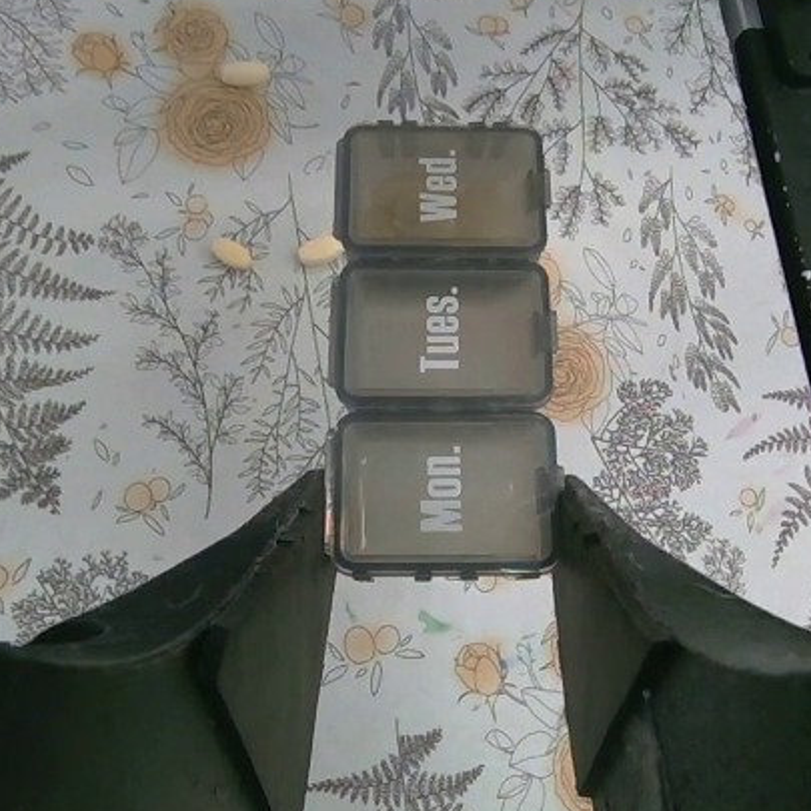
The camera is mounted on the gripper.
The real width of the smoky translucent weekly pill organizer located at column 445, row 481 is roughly 0.039 m.
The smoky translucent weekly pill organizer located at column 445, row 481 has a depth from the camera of 0.132 m.
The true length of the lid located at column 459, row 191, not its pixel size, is 0.038 m.
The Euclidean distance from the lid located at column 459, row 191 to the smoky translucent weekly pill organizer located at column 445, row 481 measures 0.054 m.
